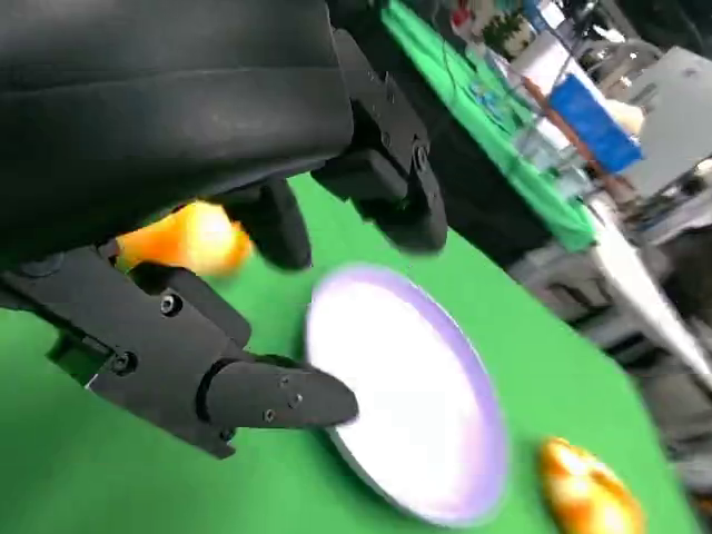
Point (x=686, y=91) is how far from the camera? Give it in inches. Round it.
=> 49 in
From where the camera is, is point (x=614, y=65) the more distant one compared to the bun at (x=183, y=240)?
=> yes
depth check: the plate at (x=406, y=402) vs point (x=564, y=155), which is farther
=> point (x=564, y=155)
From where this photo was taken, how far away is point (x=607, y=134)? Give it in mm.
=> 907 mm
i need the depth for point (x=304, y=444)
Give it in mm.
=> 254 mm
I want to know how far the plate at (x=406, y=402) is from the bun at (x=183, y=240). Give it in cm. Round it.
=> 20 cm
